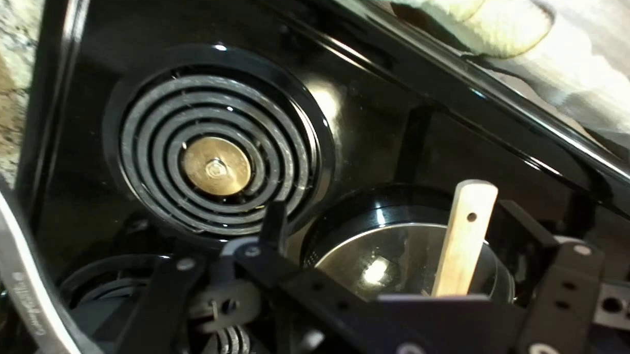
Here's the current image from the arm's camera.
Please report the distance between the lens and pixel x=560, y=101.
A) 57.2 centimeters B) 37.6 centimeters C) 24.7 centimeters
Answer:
B
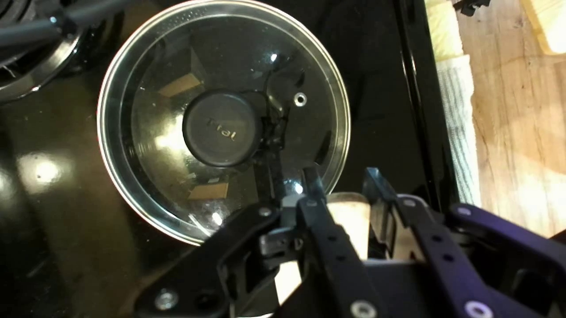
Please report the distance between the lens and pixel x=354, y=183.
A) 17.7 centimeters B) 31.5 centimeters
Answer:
B
